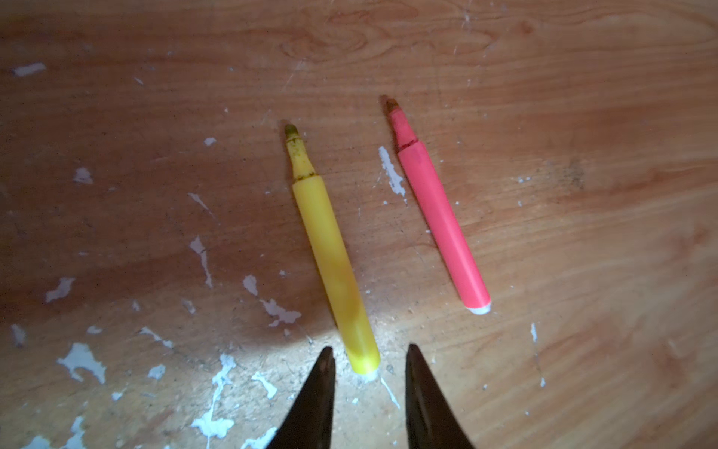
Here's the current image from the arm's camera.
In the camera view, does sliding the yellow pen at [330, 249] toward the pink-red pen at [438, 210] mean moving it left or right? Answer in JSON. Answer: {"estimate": "right"}
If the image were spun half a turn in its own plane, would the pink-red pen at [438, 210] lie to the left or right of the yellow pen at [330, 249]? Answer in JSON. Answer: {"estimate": "left"}
